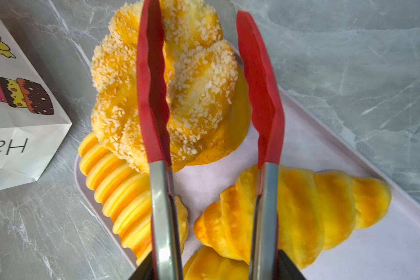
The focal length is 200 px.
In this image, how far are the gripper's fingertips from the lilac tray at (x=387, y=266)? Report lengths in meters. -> 0.152 meters from the fingertips.
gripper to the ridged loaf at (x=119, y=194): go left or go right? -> I'd say left.
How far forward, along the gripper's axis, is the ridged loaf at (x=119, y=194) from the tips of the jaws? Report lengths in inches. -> Approximately 3.2 inches.
